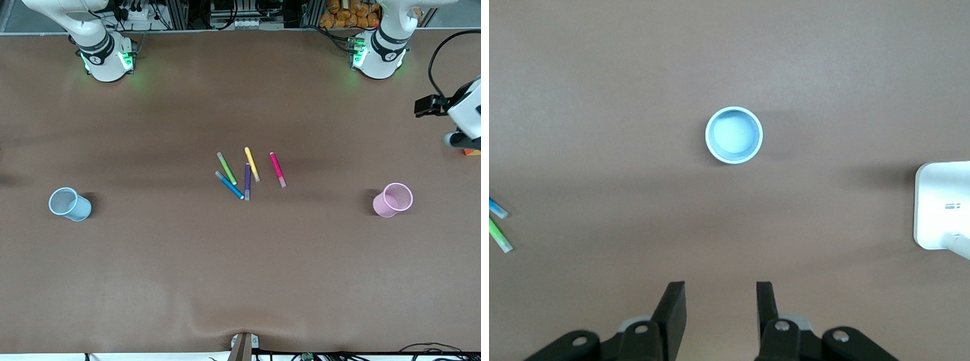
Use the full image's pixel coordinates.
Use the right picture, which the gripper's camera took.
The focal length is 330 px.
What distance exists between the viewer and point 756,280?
663 mm

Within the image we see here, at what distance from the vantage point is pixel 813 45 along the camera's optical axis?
57.3cm

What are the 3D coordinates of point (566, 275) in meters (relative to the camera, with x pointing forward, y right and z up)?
(0.686, -0.331, -0.193)

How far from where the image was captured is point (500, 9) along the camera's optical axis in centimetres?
59.5

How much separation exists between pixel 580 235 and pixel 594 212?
0.189 ft

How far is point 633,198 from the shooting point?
64.6cm

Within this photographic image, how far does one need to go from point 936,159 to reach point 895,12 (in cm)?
27.3

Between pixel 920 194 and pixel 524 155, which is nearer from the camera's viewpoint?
pixel 920 194

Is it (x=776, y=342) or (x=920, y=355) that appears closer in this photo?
(x=776, y=342)

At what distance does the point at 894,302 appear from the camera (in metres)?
0.655

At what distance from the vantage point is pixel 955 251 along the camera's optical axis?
1.887 feet

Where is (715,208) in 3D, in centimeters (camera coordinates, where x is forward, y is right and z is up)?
(64.1, -2.7, -5.5)

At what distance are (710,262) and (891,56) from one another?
50.7cm

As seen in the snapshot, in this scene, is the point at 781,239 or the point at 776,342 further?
the point at 781,239

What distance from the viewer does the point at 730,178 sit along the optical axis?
628 mm

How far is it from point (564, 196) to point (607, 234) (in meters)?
0.110

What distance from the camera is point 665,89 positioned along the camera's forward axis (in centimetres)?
60.3

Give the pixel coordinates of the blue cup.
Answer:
(734, 135)
